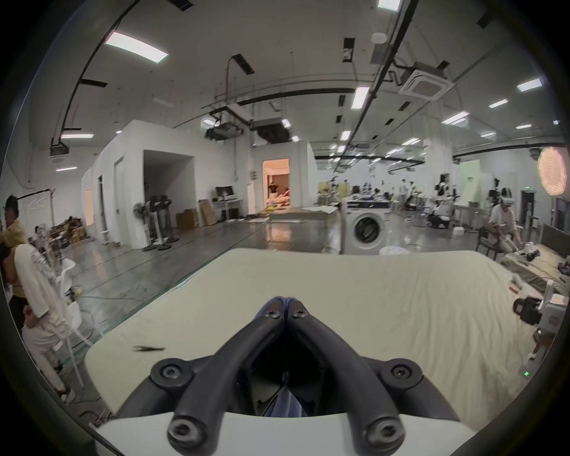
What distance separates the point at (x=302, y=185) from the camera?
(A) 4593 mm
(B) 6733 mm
B

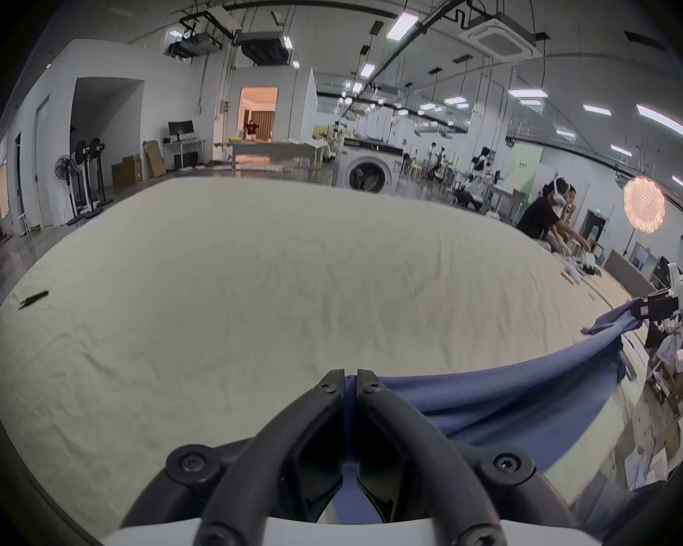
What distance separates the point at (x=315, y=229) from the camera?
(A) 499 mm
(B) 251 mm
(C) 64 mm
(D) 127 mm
A

